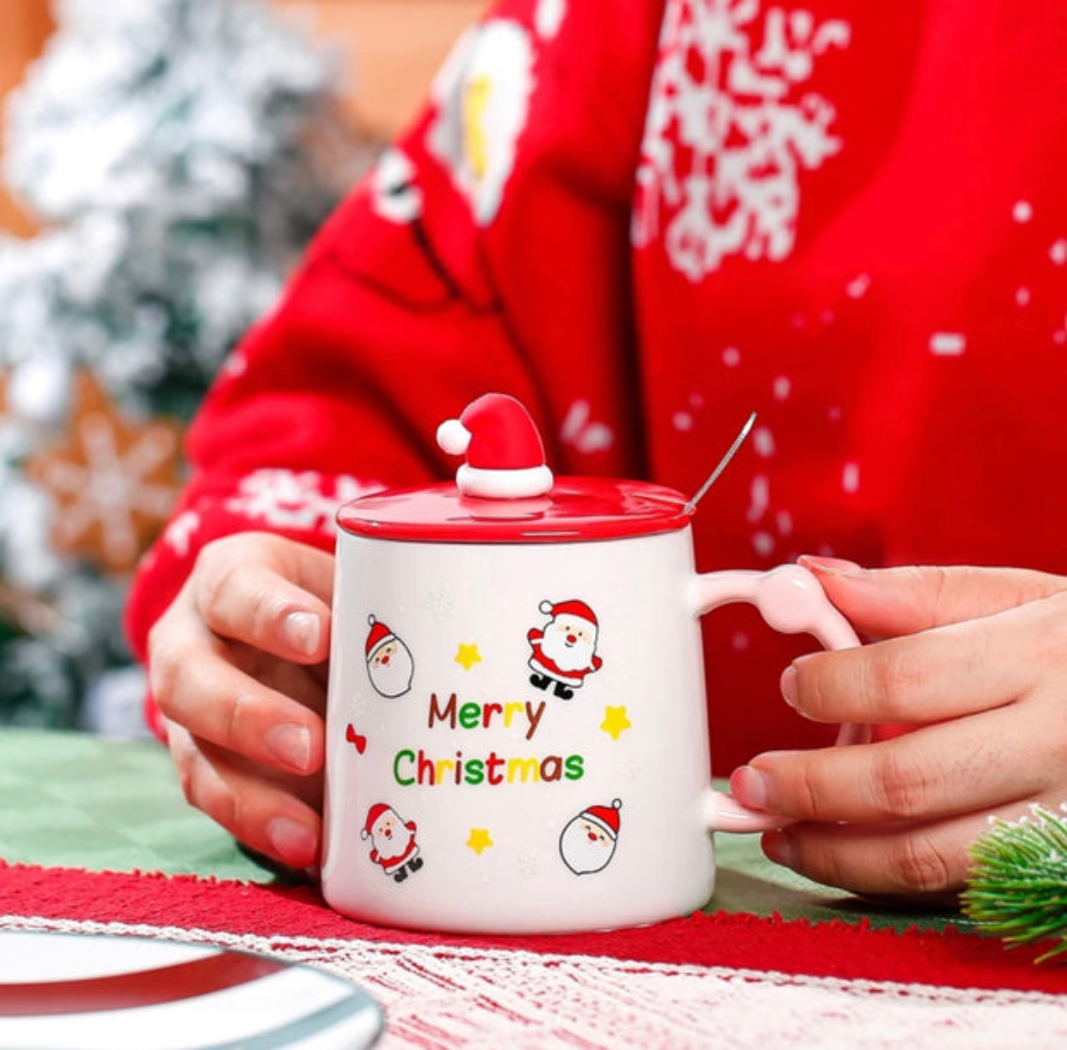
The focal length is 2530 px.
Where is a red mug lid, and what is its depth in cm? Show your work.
Position in the image: (513, 491)
Edges: (341, 508), (685, 501)
Size in the image = sqrt((685 - 341)^2 + (508 - 501)^2) = 344 px
Real size: about 8.5 cm
Distance from the camera = focal length * real size / size in the image = 2530 * 8.5 / 344 = 62.5 cm
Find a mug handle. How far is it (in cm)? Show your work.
Position in the image: (790, 617)
Edges: (752, 830), (783, 565)
Size in the image = sqrt((783 - 752)^2 + (830 - 565)^2) = 267 px
Real size: about 6.7 cm
Distance from the camera = focal length * real size / size in the image = 2530 * 6.7 / 267 = 63.5 cm
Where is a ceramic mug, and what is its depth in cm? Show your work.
Position in the image: (529, 694)
Edges: (498, 932), (524, 410)
Size in the image = sqrt((524 - 498)^2 + (932 - 410)^2) = 523 px
Real size: about 12.6 cm
Distance from the camera = focal length * real size / size in the image = 2530 * 12.6 / 523 = 61.0 cm
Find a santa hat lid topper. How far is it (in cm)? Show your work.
Position in the image: (496, 450)
Edges: (463, 410), (537, 494)
Size in the image = sqrt((537 - 463)^2 + (494 - 410)^2) = 112 px
Real size: about 2.8 cm
Distance from the camera = focal length * real size / size in the image = 2530 * 2.8 / 112 = 63.2 cm
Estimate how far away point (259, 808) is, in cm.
68.1
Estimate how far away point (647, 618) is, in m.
0.613
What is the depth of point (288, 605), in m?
0.676
